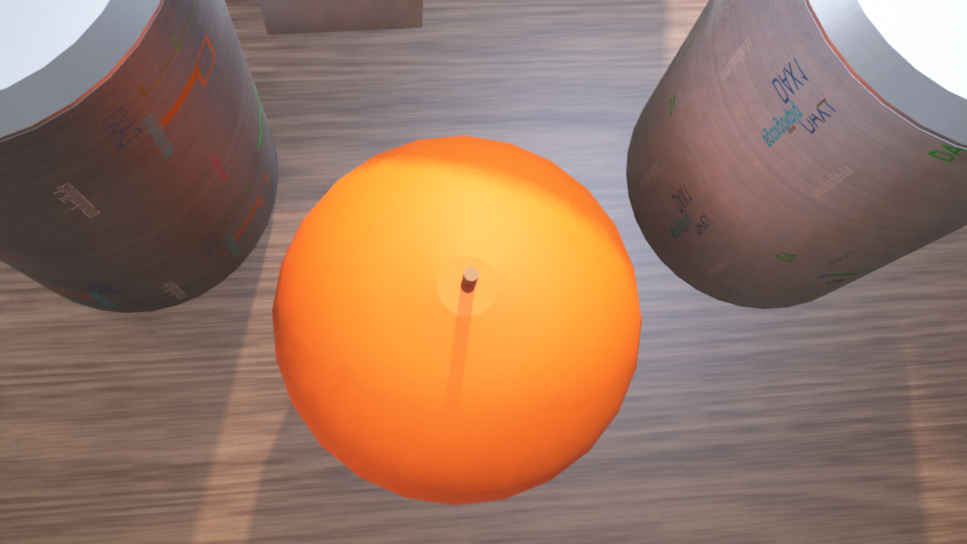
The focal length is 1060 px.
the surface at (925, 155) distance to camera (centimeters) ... 15.1
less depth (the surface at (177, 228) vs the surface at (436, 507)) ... surface at (177, 228)
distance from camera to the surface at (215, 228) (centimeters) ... 21.5
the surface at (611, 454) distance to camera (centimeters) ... 24.9
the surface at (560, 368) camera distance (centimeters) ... 18.8
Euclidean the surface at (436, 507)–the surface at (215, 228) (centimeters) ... 8.2
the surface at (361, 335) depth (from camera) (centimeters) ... 18.6
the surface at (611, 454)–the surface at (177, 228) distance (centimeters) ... 11.3
